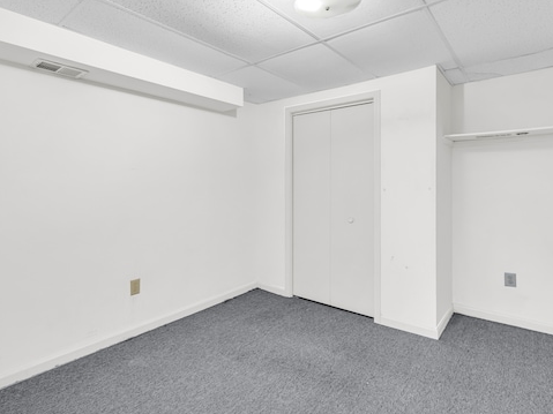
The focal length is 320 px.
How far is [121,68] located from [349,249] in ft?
8.62

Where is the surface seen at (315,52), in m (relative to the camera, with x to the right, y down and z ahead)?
(0.30, -1.21, 2.47)

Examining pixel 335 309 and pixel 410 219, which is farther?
pixel 335 309

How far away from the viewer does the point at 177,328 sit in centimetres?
296

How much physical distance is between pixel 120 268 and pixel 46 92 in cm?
144

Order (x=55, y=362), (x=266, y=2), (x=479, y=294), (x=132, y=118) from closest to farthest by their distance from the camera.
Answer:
1. (x=266, y=2)
2. (x=55, y=362)
3. (x=132, y=118)
4. (x=479, y=294)

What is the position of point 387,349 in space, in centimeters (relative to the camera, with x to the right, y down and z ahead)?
(88, 113, 262)

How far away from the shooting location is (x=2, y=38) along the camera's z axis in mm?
1807

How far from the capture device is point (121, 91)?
2.64 m

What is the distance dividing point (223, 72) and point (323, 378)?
8.58 ft

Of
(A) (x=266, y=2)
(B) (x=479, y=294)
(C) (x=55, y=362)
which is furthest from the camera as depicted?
(B) (x=479, y=294)

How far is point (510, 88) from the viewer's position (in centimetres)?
295

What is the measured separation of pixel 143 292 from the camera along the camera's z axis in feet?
9.39

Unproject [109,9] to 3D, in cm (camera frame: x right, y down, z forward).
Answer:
(-99, -117, 184)

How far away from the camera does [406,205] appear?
293 centimetres

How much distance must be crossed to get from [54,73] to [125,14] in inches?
30.4

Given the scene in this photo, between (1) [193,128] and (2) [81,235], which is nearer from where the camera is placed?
(2) [81,235]

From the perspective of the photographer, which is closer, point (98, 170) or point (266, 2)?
point (266, 2)

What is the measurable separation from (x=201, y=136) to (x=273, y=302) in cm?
197

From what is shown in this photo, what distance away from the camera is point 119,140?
2640mm

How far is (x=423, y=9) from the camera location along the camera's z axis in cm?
187

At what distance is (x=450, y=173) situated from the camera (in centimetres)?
321

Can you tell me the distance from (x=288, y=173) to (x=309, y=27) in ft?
6.11
